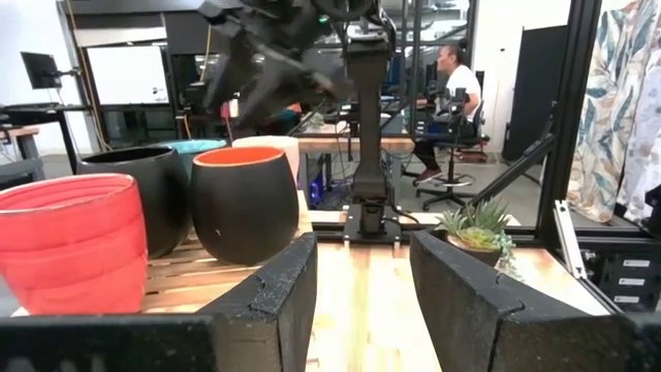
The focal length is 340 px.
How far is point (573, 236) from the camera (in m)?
0.68
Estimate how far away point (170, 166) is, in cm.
33.1
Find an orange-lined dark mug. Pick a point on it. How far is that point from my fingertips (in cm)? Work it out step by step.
Where the fingertips would meet: pixel (364, 247), depth: about 11.0 cm
Orange-lined dark mug: pixel (245, 203), depth: about 31.1 cm
Ahead = object depth - fingertip depth = 31.1 - 11.0 = 20.1 cm
Right of the fingertips: about -9.2 cm
Down from the fingertips: about -0.6 cm
Straight-line distance = sqrt(ahead^2 + right^2 + down^2) = sqrt(20.1^2 + (-9.2)^2 + (-0.6)^2) = 22.1 cm
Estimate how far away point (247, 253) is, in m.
0.33
